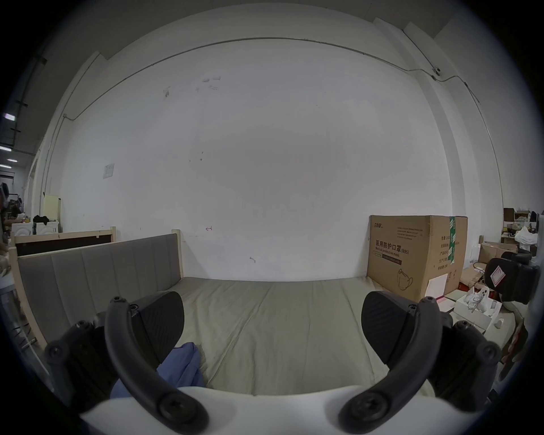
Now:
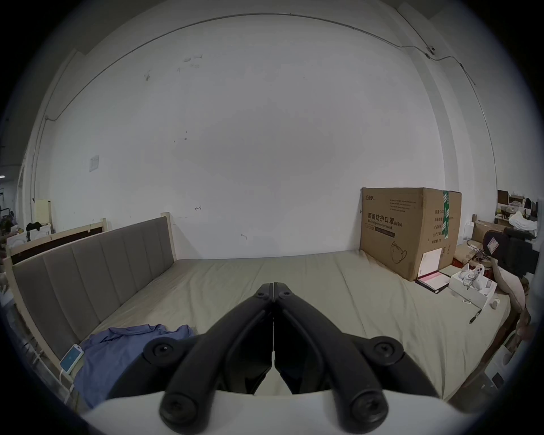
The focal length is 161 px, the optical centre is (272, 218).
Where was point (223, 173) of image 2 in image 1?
[236, 196]
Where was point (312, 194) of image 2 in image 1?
[322, 221]
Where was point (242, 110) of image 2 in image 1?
[257, 135]
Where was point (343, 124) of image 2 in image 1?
[353, 152]
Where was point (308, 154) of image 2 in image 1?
[319, 181]
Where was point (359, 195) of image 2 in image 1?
[368, 223]
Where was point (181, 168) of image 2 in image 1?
[195, 187]
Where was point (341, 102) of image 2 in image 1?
[352, 130]
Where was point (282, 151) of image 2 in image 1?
[294, 178]
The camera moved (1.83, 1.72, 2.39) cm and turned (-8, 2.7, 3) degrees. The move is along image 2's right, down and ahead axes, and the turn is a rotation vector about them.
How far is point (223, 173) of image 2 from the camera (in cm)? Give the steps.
In image 1: (236, 196)
Lens distortion: small
Without the rotation = (236, 196) rotated by (8, -2.7, -3) degrees = (225, 174)
Disparity in x = 225 - 223 = 2 px, too small to triangulate
Depth ~ 108.3 cm
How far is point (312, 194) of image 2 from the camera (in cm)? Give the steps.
In image 1: (322, 221)
Lens distortion: small
Without the rotation = (322, 221) rotated by (8, -2.7, -3) degrees = (314, 196)
Disparity in x = 314 - 312 = 2 px, too small to triangulate
Depth ~ 113.8 cm
